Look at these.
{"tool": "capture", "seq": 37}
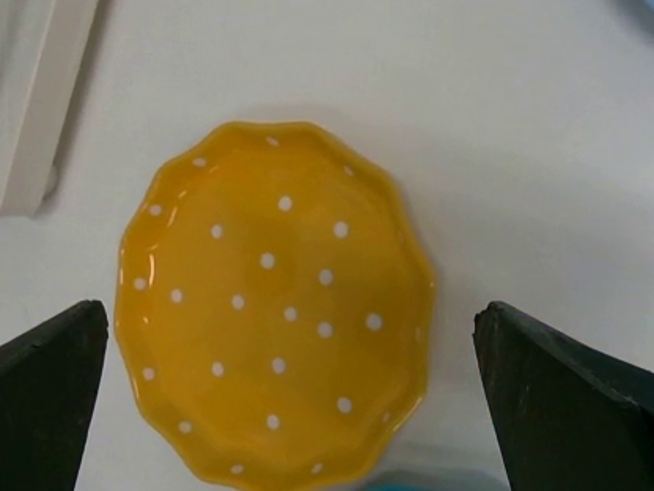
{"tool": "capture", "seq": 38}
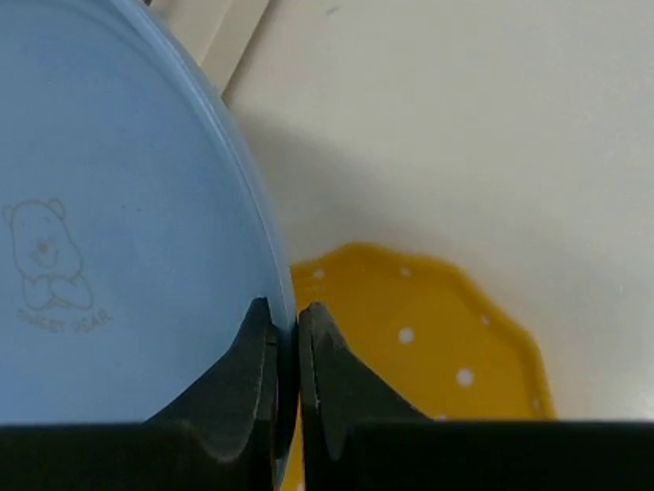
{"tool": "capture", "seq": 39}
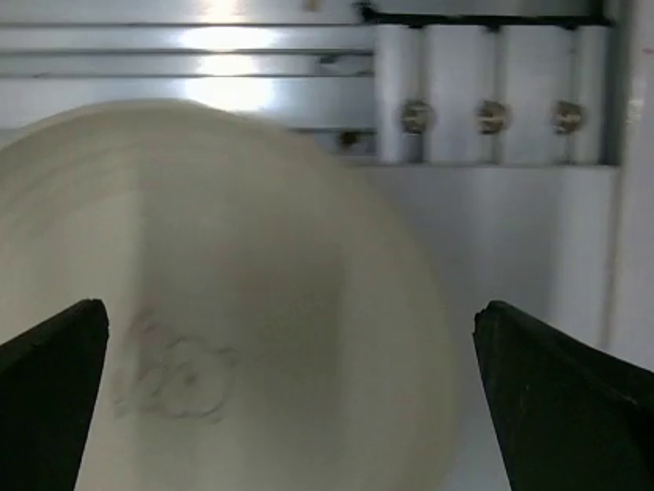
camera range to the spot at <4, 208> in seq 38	18.6 centimeters
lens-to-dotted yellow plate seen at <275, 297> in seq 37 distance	32.9 centimeters
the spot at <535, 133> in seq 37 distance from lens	28.1 centimeters
